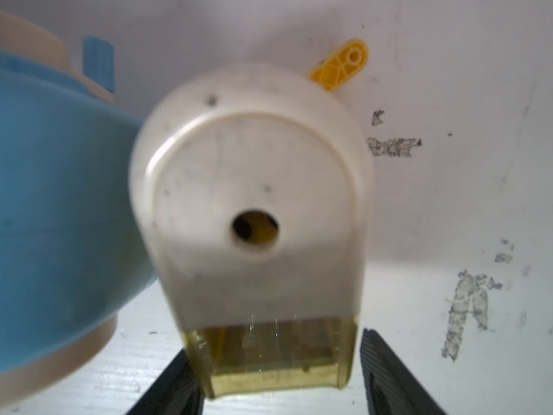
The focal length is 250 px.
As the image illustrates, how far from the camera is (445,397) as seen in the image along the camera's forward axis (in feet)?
0.442

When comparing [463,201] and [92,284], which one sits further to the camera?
[463,201]

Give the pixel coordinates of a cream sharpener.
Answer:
(252, 180)

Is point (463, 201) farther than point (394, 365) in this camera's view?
Yes

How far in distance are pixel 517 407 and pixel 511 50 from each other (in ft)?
0.583

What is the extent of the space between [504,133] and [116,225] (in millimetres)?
173

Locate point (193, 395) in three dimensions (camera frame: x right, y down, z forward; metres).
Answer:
(-0.023, 0.049, 0.073)

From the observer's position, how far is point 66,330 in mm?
59

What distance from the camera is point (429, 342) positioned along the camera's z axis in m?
0.132

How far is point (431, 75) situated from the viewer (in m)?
0.120

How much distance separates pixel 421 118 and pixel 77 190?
0.139m

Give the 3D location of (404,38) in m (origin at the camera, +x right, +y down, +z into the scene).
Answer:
(0.063, -0.078, 0.119)

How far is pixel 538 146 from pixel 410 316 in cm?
10.5

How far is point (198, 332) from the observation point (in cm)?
6.5

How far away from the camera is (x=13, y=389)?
2.23 inches

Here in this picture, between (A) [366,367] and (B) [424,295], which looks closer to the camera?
(A) [366,367]

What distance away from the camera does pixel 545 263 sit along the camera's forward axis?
128mm

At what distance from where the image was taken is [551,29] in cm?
11.7
